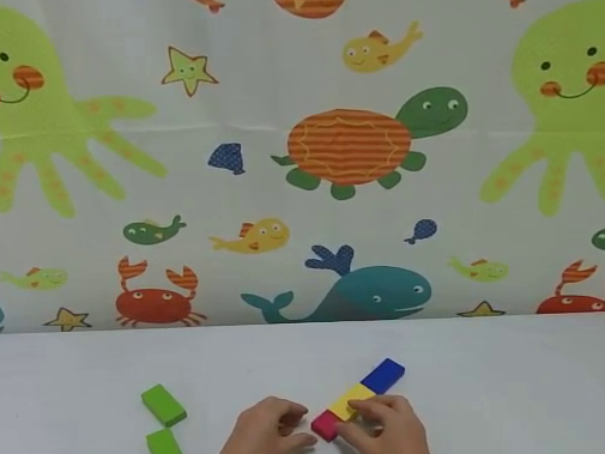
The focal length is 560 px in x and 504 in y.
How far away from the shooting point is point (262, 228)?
780mm

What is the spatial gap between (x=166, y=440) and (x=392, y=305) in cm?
40.4

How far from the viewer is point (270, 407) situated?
0.604 m

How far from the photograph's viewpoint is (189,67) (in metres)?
0.659

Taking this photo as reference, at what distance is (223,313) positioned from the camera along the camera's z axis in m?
0.867

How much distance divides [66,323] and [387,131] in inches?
21.95

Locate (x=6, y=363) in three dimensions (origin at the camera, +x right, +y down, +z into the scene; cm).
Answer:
(-41.0, 20.8, 73.4)

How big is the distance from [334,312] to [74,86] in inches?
19.44

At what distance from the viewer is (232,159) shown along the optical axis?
0.724m

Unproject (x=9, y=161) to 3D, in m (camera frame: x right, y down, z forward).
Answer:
(-0.356, -0.088, 0.682)

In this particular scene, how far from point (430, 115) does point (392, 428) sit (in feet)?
1.296

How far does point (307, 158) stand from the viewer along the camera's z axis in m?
0.724

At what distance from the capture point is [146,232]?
2.511 ft

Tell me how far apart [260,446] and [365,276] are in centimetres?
35.5

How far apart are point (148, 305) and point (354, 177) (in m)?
0.375

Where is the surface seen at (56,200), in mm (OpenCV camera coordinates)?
(-318, -38, 720)

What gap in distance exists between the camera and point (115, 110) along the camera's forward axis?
26.56 inches

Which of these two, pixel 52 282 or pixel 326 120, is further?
pixel 52 282

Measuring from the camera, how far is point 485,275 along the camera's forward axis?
81.2 centimetres
